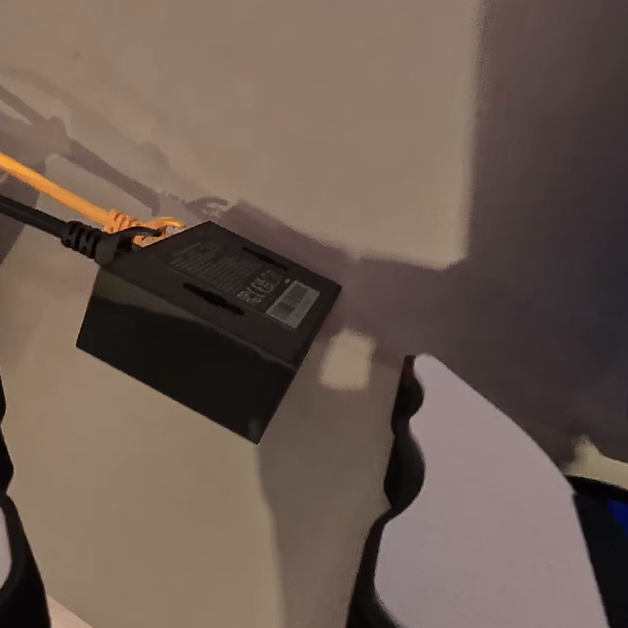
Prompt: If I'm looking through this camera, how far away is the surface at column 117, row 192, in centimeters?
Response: 23.9 centimeters

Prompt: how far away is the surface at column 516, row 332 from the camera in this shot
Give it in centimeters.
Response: 19.8 centimeters

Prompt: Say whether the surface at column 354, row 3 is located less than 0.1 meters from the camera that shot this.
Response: Nope

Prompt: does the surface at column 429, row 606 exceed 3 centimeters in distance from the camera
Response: Yep

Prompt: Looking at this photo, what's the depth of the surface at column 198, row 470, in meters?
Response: 0.247 meters

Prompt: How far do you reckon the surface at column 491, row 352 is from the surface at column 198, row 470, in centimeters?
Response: 12.6 centimeters

